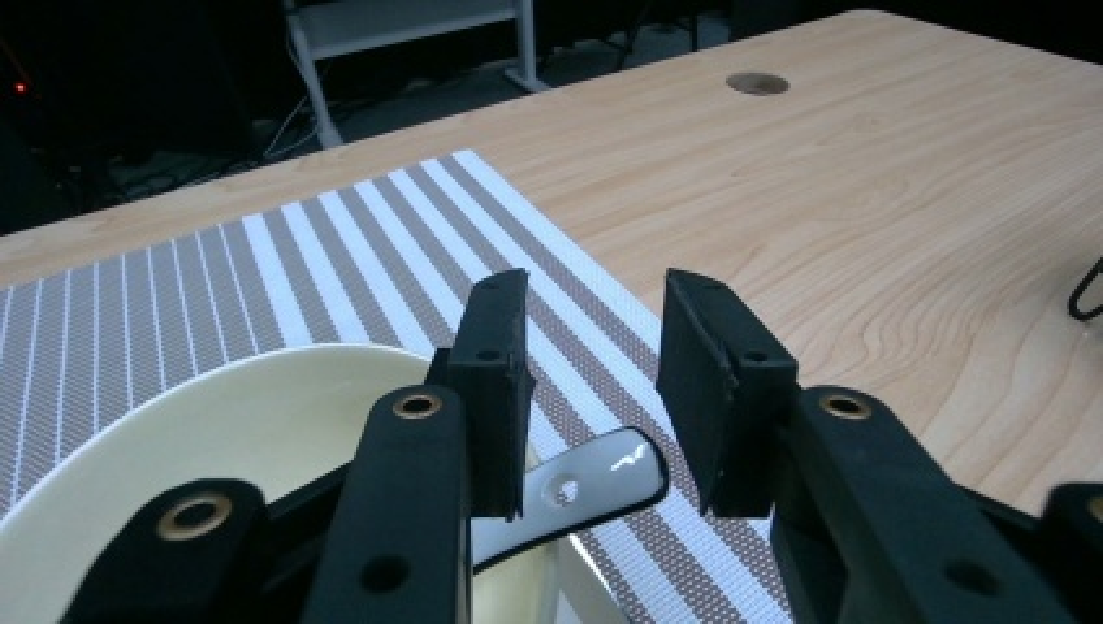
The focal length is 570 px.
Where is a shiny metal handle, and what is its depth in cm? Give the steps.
Pixel: (591, 477)
Endpoints: (548, 461), (575, 531)
Size in the image = sqrt((575 - 548)^2 + (531 - 461)^2) = 75 px
Actual size ≈ 1.5 cm
Distance from the camera = focal length * actual size / size in the image = 570 * 1.5 / 75 = 11.4 cm
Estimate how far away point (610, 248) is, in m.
0.300
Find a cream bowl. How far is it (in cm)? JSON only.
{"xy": [261, 430], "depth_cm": 15.9}
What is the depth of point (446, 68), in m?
2.284
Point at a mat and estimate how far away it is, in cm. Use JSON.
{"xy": [323, 245], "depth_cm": 31.2}
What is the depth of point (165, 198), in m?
0.359
